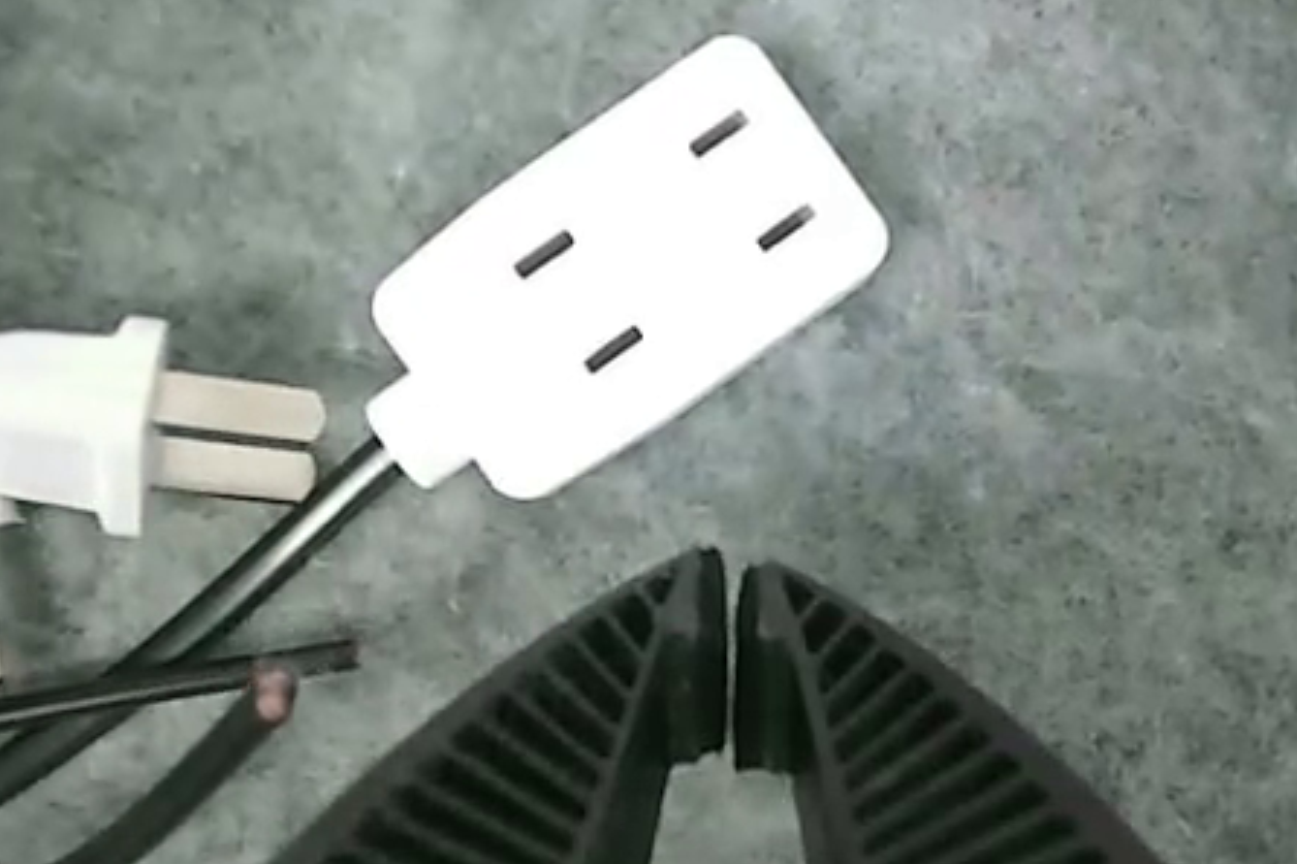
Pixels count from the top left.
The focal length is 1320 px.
Question: Reading this photo right to left, which comes first, the white two-prong plug @ column 56, row 434 or the flat oblong socket block @ column 632, row 272?
Answer: The flat oblong socket block

Question: From the camera's view, which side of the flat oblong socket block @ column 632, row 272 should I push, right or left, to slide it away from the white two-prong plug @ column 56, row 434?
Answer: Left

